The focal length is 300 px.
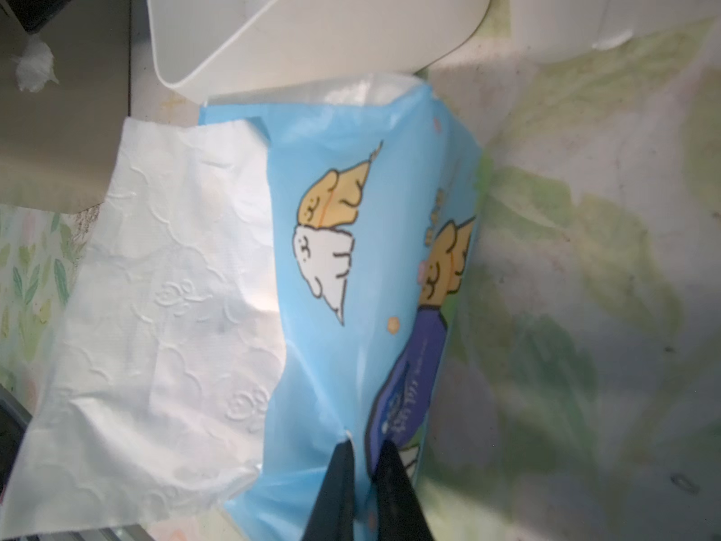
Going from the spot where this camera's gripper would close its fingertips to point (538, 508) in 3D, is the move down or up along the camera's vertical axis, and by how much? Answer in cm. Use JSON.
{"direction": "down", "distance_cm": 2.4}

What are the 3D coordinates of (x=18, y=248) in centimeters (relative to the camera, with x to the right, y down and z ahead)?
(-41.6, -2.5, 36.5)

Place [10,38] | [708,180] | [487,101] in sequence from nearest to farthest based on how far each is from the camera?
1. [708,180]
2. [487,101]
3. [10,38]

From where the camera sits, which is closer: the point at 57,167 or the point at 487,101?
the point at 487,101

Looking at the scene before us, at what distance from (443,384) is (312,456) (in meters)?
0.06

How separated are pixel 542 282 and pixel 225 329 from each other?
12.6cm

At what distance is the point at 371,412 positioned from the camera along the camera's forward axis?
8.5 centimetres

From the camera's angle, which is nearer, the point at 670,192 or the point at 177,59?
the point at 670,192

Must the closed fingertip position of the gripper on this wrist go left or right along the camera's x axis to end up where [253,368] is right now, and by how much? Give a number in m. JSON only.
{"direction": "left", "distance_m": 0.043}

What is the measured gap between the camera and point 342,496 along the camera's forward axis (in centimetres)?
6.9

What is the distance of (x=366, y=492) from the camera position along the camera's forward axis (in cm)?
7.7

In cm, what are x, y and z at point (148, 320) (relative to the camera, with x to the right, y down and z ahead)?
(-10.3, 2.3, 14.5)

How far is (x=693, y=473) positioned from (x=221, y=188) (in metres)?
0.19

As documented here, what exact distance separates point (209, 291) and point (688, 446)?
17.5cm

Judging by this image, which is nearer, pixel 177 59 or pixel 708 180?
pixel 708 180

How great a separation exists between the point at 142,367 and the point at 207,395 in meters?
0.04

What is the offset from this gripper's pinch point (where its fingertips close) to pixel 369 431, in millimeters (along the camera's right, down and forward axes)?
(3, -12, -10)

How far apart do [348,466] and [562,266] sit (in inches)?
3.66

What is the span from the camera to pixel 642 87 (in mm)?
100

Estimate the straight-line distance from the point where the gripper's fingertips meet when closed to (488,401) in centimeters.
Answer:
5.3

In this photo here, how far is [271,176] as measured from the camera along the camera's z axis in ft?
0.40

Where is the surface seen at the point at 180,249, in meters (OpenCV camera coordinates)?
(-0.090, -0.010, 0.150)

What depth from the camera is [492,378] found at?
114 mm

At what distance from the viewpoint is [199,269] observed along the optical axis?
0.460 ft

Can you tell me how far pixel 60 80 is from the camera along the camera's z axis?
8.21 inches

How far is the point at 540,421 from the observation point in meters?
0.11

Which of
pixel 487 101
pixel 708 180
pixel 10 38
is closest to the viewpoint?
pixel 708 180
